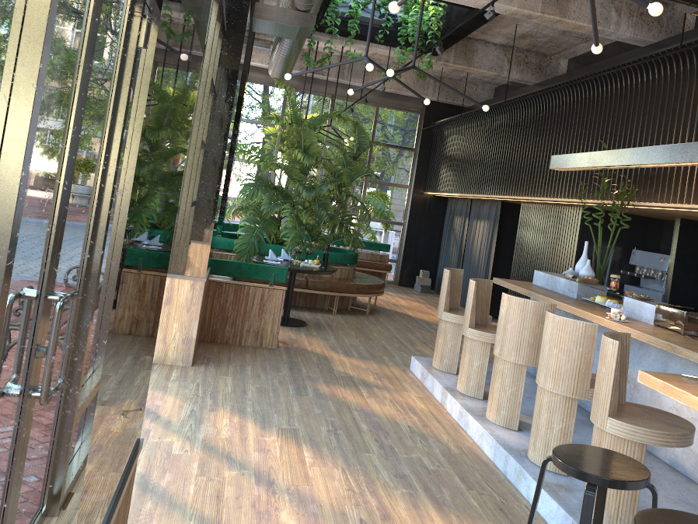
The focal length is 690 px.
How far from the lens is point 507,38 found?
10046 mm

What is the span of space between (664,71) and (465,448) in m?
4.05

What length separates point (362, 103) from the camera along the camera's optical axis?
14.5m

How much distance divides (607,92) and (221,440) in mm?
5511

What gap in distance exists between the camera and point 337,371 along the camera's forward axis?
22.4ft

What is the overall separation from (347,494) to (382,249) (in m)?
10.7

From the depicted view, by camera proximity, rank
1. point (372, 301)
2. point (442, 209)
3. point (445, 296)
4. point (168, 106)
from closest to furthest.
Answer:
point (168, 106)
point (445, 296)
point (372, 301)
point (442, 209)

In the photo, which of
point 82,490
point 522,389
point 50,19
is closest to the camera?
point 50,19

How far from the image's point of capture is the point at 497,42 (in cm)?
1036

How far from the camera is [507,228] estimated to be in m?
11.8

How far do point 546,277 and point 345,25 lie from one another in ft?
16.2

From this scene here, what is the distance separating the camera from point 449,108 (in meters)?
14.5

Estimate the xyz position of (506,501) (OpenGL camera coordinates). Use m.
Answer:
(0.95, -1.43, -4.23)

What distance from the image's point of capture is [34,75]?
1.24 metres

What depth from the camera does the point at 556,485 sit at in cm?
418

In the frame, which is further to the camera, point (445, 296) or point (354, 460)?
point (445, 296)

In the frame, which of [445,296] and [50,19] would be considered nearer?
[50,19]

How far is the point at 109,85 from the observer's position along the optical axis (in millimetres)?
1262

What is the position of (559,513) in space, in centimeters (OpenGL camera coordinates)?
(117, -139, -388)

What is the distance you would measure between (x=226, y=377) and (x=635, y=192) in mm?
4186

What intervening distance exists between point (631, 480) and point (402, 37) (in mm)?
7987

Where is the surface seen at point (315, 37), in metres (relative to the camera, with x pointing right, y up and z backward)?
(-0.51, 3.35, -10.14)

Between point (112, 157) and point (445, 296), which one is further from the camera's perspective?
point (445, 296)
